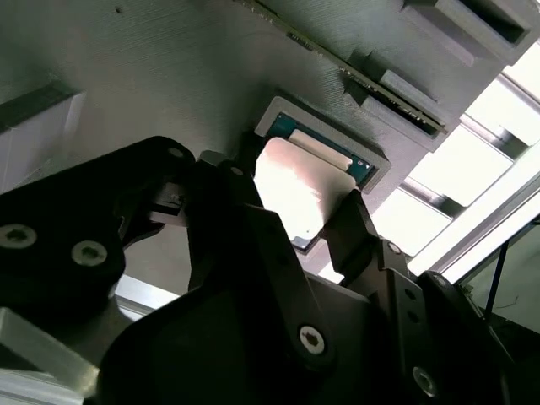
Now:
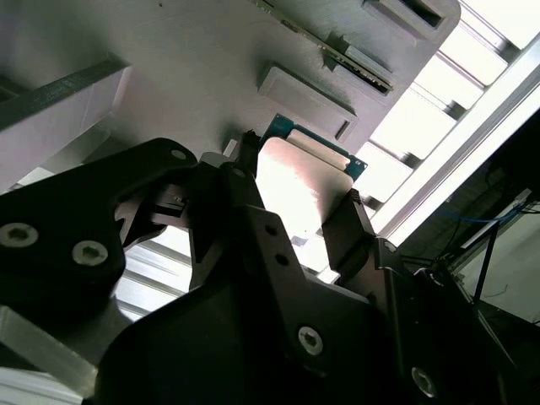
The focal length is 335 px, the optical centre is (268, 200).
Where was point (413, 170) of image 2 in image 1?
[452, 218]
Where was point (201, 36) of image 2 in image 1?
[176, 54]
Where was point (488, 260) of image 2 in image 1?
[500, 270]
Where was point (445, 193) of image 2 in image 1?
[492, 246]
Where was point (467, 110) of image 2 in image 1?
[528, 147]
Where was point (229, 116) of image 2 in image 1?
hidden
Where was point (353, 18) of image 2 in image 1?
[386, 28]
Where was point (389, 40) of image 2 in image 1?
[435, 59]
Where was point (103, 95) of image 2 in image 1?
[39, 138]
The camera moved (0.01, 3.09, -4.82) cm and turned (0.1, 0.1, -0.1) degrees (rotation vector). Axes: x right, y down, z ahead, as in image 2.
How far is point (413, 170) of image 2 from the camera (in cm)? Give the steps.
Match in image 1: (452, 218)
Lens distortion: small
Corrected for the turn = (452, 218) rotated by (-0.1, -0.1, 0.1) degrees = (451, 219)
Shift in y = 219 - 170 = 49 px
Pixels from centre = 219 - 200 = 19 px
Depth = (focal length × move down - pixels from centre × move ahead) / shift = (335 × 3.09 - 19 × (-4.82)) / 49 = (1035.15 - (-91.58)) / 49 = 1126.73 / 49 = 23.0 cm
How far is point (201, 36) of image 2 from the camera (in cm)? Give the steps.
Match in image 1: (176, 54)
Lens distortion: small
Corrected for the turn = (176, 54) rotated by (-0.1, -0.1, 0.1) degrees = (176, 54)
Shift in x = 176 - 201 = -25 px
Pixels from centre = 176 - 268 = -92 px
Depth = (focal length × move right - pixels from centre × move ahead) / shift = (335 × 0.01 - (-92) × (-4.82)) / (-25) = (3.35 - 443.44) / (-25) = -440.09 / (-25) = 17.6 cm
